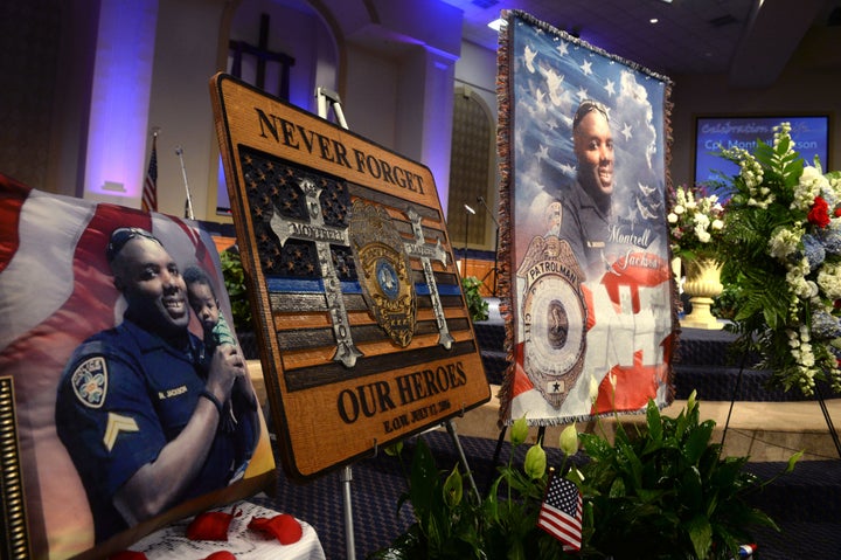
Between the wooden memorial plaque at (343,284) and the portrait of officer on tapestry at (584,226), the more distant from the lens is the portrait of officer on tapestry.
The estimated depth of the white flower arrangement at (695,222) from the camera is 14.4 feet.
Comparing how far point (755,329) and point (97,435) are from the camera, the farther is point (755,329).
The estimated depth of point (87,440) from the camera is 5.2 feet.
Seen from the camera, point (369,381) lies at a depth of 6.4 feet.
